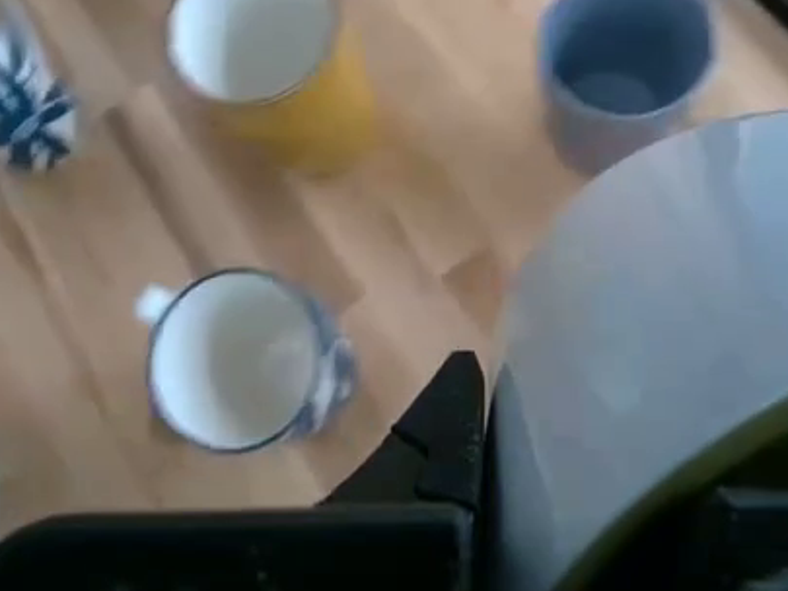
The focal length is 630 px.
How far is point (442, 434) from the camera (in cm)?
7.3
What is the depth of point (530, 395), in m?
0.08
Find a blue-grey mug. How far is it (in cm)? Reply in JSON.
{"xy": [625, 47], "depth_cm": 35.9}
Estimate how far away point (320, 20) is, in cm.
32.6
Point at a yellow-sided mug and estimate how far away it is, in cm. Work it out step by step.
Location: (265, 57)
Edges: (214, 112), (339, 7)
Size in pixels = √((339 - 214)² + (112 - 7)²) = 163 px
Actual size ≈ 8.3 cm
Depth = focal length · actual size / size in pixels = 630 · 8.3 / 163 = 32.1 cm
